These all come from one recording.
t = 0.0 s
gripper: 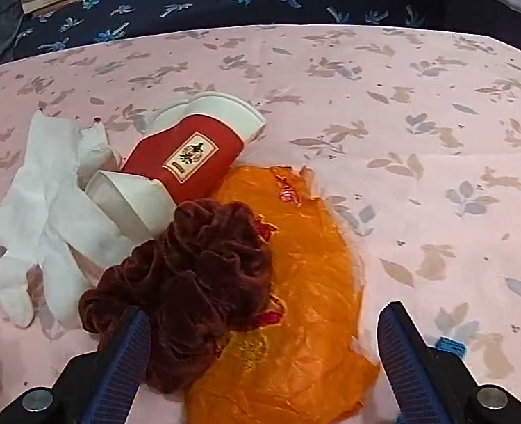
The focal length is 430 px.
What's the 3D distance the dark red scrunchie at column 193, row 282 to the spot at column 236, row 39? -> About 29.0 cm.
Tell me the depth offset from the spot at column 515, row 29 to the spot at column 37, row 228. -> About -34.0 cm.
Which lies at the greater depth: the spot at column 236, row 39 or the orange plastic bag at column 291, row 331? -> The spot at column 236, row 39.
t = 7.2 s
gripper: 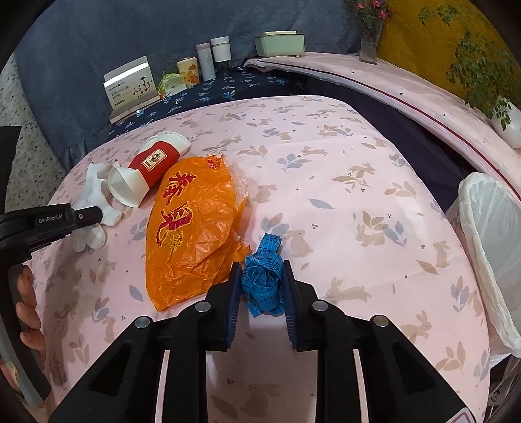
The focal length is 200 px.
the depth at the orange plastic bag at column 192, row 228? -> About 12.4 cm.
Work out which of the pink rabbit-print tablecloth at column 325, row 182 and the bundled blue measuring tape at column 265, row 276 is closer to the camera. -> The bundled blue measuring tape.
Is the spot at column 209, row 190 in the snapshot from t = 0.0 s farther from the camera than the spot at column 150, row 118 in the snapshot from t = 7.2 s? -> No.
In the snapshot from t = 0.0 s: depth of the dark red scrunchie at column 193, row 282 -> About 15.8 cm.
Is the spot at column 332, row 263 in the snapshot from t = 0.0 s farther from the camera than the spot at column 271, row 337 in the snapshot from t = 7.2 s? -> Yes.
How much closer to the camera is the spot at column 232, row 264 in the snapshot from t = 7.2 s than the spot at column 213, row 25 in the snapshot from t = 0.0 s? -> 43.2 cm.
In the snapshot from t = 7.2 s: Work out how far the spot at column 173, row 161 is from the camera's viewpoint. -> About 19.5 cm.
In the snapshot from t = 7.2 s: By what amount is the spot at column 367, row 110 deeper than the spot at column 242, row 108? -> About 15.9 cm.
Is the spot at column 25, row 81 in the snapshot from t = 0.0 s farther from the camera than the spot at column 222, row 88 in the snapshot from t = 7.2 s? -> No.
